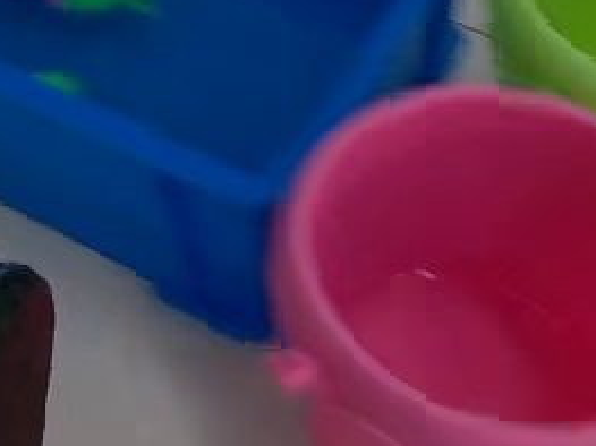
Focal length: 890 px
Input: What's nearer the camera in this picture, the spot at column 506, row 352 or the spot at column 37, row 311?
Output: spot at column 37, row 311
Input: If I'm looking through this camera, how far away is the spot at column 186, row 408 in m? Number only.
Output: 0.280
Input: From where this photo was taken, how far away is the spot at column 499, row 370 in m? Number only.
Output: 0.277
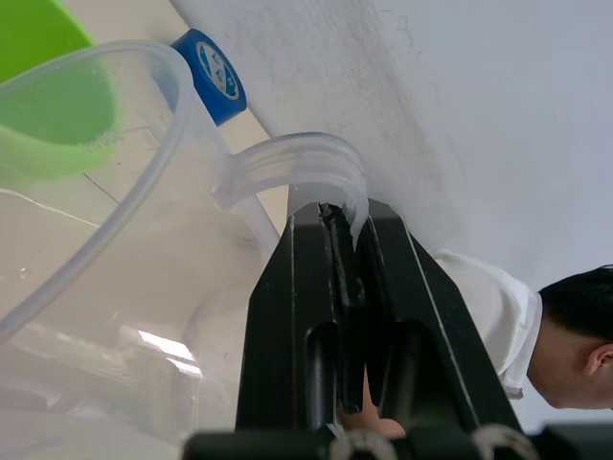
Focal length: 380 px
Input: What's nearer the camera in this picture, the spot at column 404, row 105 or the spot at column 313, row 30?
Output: spot at column 313, row 30
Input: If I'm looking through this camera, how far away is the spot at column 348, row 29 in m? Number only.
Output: 0.596
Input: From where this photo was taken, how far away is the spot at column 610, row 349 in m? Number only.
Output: 0.696
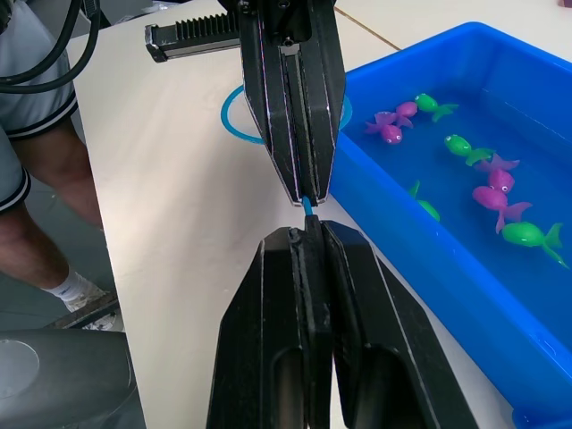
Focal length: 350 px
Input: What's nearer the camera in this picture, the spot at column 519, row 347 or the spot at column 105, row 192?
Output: spot at column 519, row 347
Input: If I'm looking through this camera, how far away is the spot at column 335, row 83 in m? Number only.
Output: 0.114
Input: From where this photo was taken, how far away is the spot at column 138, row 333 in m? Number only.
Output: 0.244
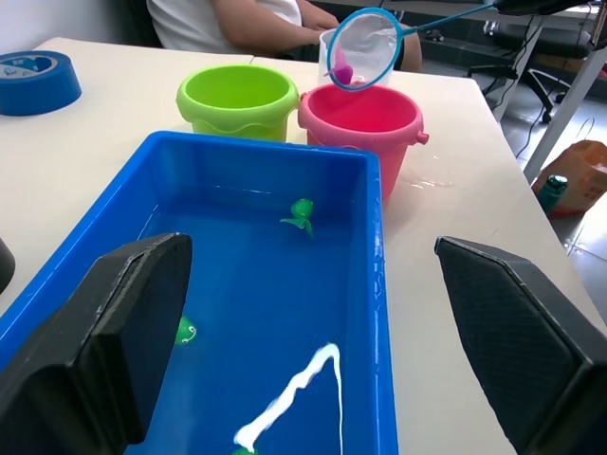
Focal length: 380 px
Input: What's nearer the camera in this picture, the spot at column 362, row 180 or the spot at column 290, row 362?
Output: spot at column 290, row 362
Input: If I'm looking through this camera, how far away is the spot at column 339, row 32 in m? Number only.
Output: 0.341
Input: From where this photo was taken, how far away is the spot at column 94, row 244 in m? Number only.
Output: 0.241
